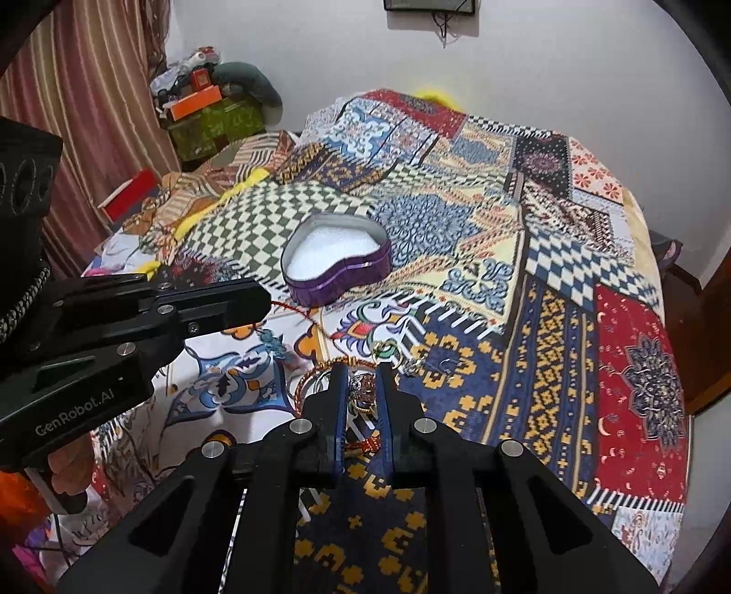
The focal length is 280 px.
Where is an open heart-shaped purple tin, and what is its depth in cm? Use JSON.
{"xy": [336, 265], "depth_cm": 23.1}
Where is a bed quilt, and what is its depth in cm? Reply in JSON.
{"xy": [571, 293], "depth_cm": 20.2}
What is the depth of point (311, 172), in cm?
46.2
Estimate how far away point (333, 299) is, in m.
0.248
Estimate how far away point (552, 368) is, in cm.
15.7
